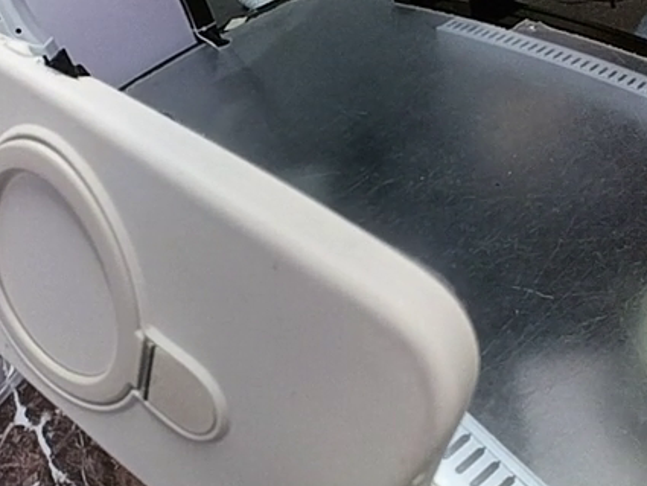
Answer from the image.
The camera is separated from pixel (215,159) by 7 centimetres.
The estimated depth of pixel (212,175) from the camera is 7 centimetres.
A string stretched from pixel (618,93) to pixel (212,175) would measure 47 centimetres.
In camera coordinates, pixel (372,180) has a depth of 41 centimetres.
From the look of it, pixel (618,93) is 42 centimetres from the camera.
